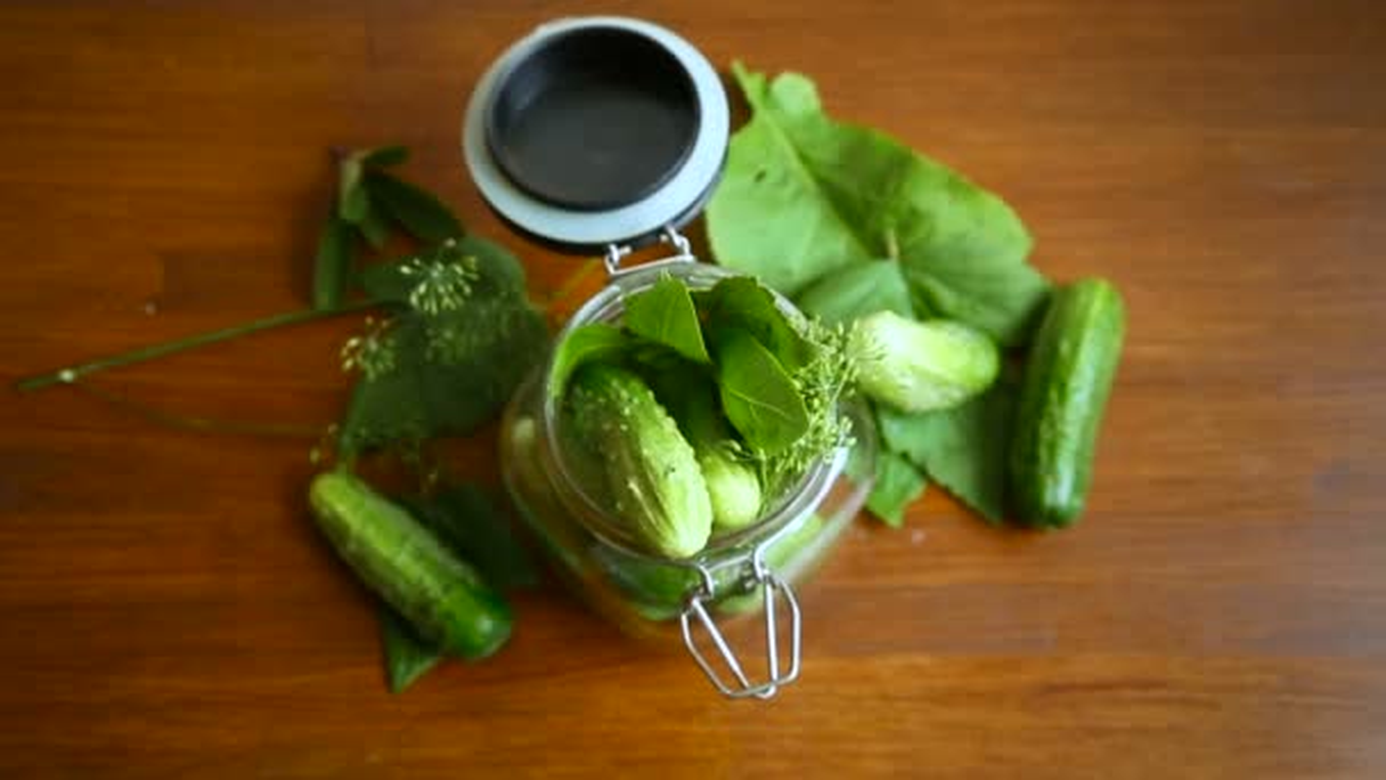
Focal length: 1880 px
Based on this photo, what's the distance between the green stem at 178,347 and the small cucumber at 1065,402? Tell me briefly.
Roughly 387 mm in a straight line.

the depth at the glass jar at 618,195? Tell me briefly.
Somewhere near 743 mm.

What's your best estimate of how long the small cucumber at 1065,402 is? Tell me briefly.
Looks like 105 mm.

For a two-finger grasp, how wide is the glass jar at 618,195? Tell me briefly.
Maybe 118 mm.

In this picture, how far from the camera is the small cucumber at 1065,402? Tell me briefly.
It's roughly 779 mm from the lens.

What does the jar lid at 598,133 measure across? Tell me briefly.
My estimate is 109 mm.

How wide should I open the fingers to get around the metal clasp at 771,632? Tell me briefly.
I'd say 43 mm.

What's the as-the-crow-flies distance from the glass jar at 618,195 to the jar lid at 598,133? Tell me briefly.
Close to 46 mm.

